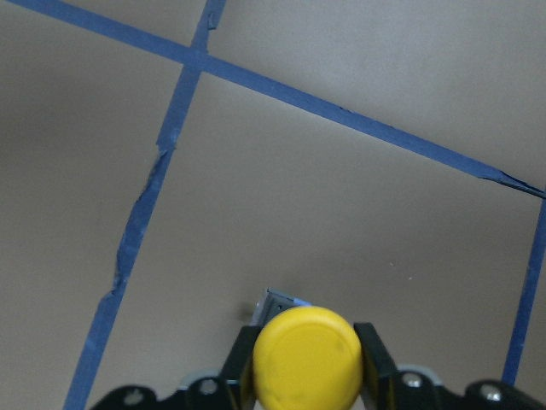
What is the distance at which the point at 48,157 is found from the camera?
0.197m

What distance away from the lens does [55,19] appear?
20.1 centimetres

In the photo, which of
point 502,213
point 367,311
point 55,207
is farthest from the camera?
point 502,213

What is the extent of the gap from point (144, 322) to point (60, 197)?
0.248ft

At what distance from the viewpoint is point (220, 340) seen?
0.210 m

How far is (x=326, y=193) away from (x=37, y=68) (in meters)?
0.163

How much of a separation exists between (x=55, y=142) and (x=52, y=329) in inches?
3.63

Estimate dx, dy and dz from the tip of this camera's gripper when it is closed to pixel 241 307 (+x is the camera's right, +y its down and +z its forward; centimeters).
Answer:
(-3.0, -0.3, 5.3)

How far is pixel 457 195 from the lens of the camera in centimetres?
24.4

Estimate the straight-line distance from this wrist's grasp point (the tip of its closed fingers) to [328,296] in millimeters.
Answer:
67

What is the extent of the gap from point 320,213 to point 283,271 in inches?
1.52

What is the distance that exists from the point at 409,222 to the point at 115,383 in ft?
0.598

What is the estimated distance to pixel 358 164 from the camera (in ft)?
0.760

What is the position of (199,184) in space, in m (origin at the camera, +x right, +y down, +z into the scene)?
(-0.040, -0.011, 0.212)

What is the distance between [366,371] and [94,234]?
0.144m

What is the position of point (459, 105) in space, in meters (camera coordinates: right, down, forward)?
(0.115, -0.062, 0.248)

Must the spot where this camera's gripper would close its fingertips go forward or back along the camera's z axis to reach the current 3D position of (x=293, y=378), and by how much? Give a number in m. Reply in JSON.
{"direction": "back", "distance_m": 0.025}

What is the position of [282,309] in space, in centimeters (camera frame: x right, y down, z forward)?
(0.4, 5.3, 20.0)

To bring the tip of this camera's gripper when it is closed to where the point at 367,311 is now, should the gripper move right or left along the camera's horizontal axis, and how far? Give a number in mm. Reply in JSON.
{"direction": "right", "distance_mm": 41}

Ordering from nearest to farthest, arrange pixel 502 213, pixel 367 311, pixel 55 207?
pixel 55 207 → pixel 367 311 → pixel 502 213

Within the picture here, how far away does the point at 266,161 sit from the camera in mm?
220

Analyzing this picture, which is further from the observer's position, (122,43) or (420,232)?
(420,232)

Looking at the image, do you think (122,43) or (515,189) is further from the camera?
(515,189)

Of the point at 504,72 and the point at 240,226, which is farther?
the point at 504,72

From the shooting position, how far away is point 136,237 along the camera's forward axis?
8.03 inches

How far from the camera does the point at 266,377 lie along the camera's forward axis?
13.4 centimetres

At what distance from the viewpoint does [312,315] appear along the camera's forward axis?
144mm
